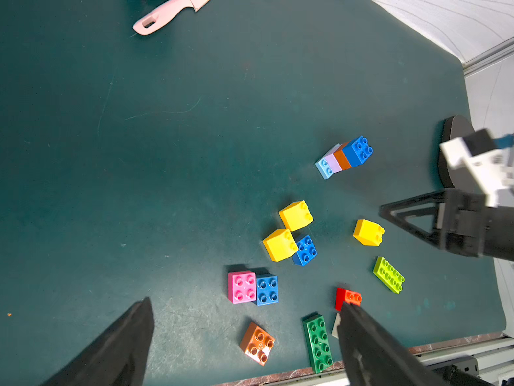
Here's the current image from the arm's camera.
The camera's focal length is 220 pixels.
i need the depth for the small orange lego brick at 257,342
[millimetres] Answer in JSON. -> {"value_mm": 274}
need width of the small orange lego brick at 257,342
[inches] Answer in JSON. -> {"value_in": 1.5}
